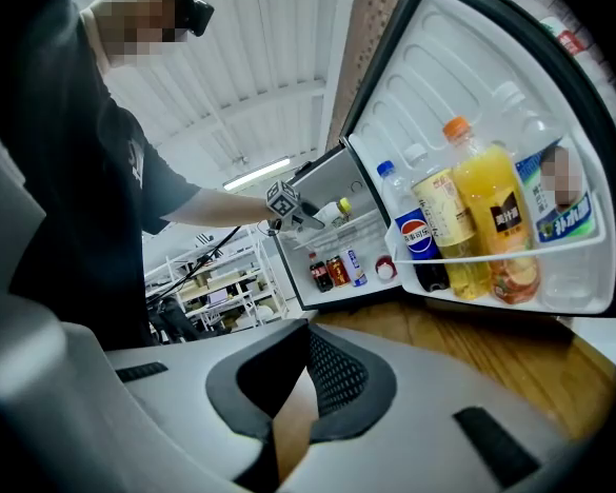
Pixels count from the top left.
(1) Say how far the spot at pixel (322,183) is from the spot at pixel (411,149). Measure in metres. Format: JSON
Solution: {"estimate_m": 0.42}
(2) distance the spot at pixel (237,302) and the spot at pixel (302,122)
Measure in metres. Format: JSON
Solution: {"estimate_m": 3.24}
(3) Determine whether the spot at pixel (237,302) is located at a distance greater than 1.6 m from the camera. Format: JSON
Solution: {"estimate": true}
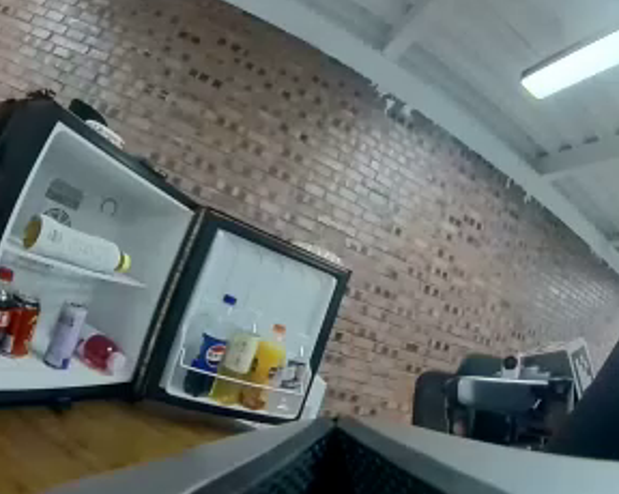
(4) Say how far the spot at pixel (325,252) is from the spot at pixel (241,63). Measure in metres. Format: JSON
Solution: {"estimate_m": 1.11}
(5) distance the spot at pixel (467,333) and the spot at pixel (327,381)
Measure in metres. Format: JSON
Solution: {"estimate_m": 1.02}
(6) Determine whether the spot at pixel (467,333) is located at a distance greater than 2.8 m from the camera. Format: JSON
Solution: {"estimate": false}
